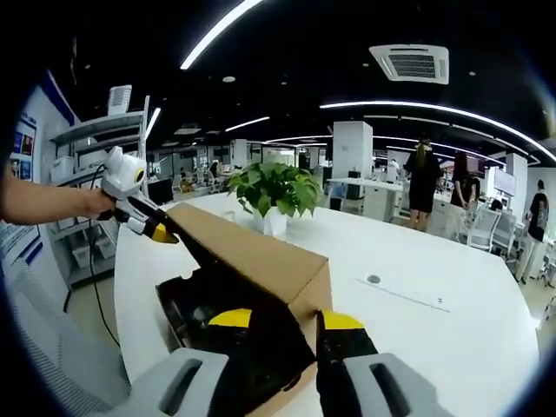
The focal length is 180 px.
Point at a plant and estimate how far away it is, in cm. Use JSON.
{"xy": [269, 184], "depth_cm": 65.2}
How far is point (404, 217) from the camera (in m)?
2.654
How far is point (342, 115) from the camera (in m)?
4.727
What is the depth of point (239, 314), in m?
0.093
